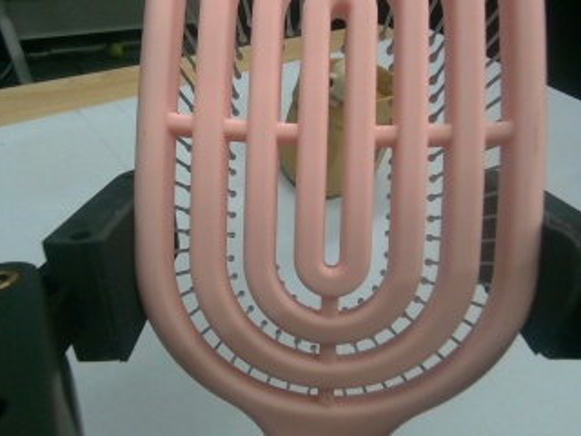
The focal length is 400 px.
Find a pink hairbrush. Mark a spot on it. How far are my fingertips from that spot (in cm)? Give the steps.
Where the fingertips would meet: pixel (317, 201), depth ≈ 10.8 cm
Pink hairbrush: pixel (293, 322), depth ≈ 7.0 cm
Ahead = object depth − fingertip depth = 7.0 − 10.8 = -3.8 cm
Right of the fingertips ≈ -0.6 cm
Down from the fingertips ≈ 2.3 cm
Distance = √(ahead² + right² + down²) = √((-3.8)² + (-0.6)² + 2.3²) = 4.5 cm
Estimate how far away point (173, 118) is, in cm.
6.8
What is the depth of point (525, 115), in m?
0.064
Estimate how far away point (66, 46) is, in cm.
174.2
